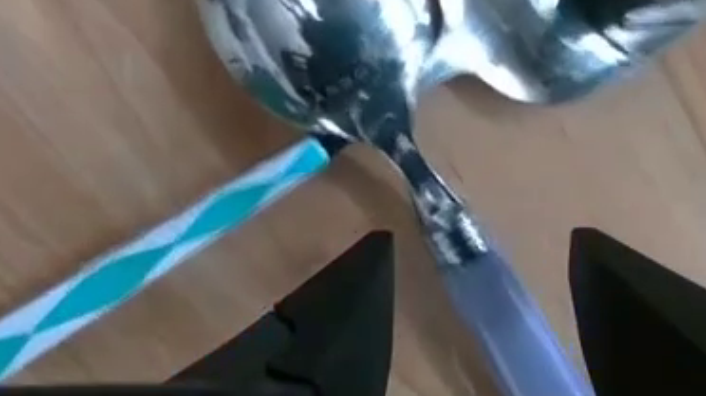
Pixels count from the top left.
Is the left half of the image free of the grey-purple handle at (503,321)?
Answer:
yes
Someone behind the camera has a finger on the grey-purple handle at (503,321). Should I tell them to slide it left or right to reach the teal-striped handle at (95,281)?
Answer:
left
If the two vertical halves of the frame changed places, would the teal-striped handle at (95,281) be found to the right of the centre line?
Answer:
yes
